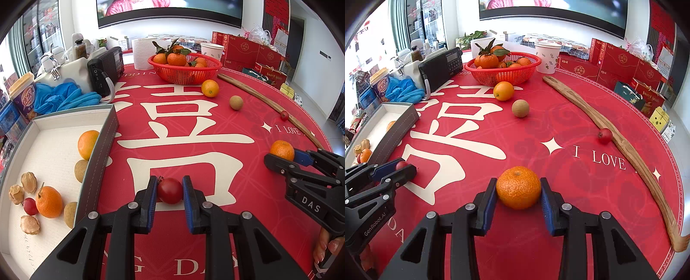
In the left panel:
What depth would a depth sensor at the camera report for the surface at column 124, row 177? [millimeters] Digits only.

132

Which is nearest the camera out of the grey-walled white tray at pixel column 101, row 148 and the black radio at pixel column 107, row 69?

grey-walled white tray

How far off is the surface at column 181, row 222 from whoever took this picture? [millimeters] Digits only.

103

Can you estimate how far the small red fruit at pixel column 169, row 190 is from the grey-walled white tray at pixel column 101, row 148? [millimeters] Digits only.

83

